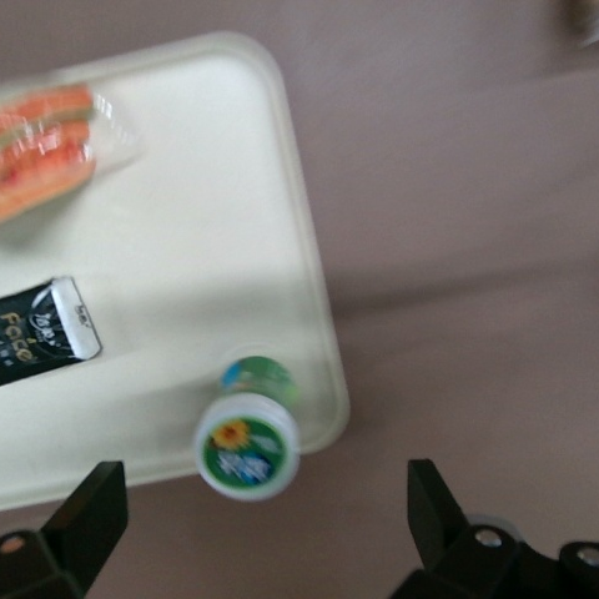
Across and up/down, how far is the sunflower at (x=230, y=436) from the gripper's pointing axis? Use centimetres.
left by 2.7, down by 2.9
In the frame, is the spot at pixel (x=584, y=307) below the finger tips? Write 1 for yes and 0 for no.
0
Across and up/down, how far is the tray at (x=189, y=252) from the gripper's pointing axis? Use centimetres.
left by 6.3, up by 6.3
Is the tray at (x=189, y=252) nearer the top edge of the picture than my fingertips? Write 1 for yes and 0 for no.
1
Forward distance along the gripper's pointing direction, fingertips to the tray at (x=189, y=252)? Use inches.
6.4
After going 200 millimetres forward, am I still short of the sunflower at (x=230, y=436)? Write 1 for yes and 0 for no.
0
